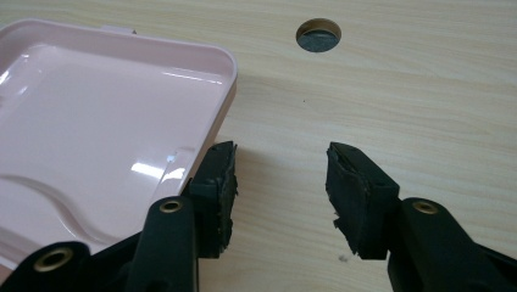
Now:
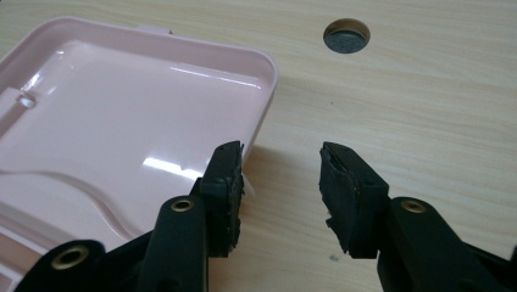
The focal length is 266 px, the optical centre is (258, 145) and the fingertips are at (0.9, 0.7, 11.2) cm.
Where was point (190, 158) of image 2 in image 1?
[155, 156]
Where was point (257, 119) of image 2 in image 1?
[217, 114]
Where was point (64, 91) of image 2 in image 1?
[32, 95]
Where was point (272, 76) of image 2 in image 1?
[232, 71]
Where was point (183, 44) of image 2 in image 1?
[147, 43]
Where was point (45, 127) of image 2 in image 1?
[9, 129]
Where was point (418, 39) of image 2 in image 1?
[387, 37]
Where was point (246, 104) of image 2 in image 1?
[209, 101]
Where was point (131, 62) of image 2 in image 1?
[97, 63]
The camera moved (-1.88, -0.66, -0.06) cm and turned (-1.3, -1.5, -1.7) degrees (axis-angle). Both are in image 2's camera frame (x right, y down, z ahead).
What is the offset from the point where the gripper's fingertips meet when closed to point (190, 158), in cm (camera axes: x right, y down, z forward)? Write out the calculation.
In image 1: (155, 156)
Lens distortion: small
Corrected for the turn = (155, 156) rotated by (1.3, 1.5, 1.7) degrees = (163, 147)
Shift in x = 163 - 190 = -27 px
Pixels from centre = 163 - 258 = -95 px
Depth = (focal length · move right - pixels from centre · move ahead) / shift = (266 · (-1.88) - (-95) · (-0.06)) / (-27) = (-500.08 - 5.7) / (-27) = -505.78 / (-27) = 18.7 cm
Right of the camera = (x - centre x) · depth / focal length = (190 - 258) · 18.7 / 266 = -4.8 cm
Down from the camera = (y - centre y) · depth / focal length = (158 - 145) · 18.7 / 266 = 0.9 cm
Offset = (right, down, depth) - fingertips = (-4.8, 0.9, 18.7) - (0.9, 0.7, 11.2) = (-5.7, 0.2, 7.5) cm
Between the fingers? no
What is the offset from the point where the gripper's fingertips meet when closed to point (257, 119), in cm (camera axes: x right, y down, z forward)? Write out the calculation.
In image 1: (217, 114)
Lens distortion: small
Corrected for the turn = (217, 114) rotated by (1.3, 1.5, 1.7) degrees = (225, 107)
Shift in x = 225 - 257 = -32 px
Pixels from centre = 225 - 258 = -33 px
Depth = (focal length · move right - pixels from centre · move ahead) / shift = (266 · (-1.88) - (-33) · (-0.06)) / (-32) = (-500.08 - 1.98) / (-32) = -502.06 / (-32) = 15.7 cm
Right of the camera = (x - centre x) · depth / focal length = (257 - 258) · 15.7 / 266 = -0.1 cm
Down from the camera = (y - centre y) · depth / focal length = (119 - 145) · 15.7 / 266 = -1.5 cm
Offset = (right, down, depth) - fingertips = (-0.1, -1.5, 15.7) - (0.9, 0.7, 11.2) = (-1.0, -2.2, 4.5) cm
Between the fingers? no
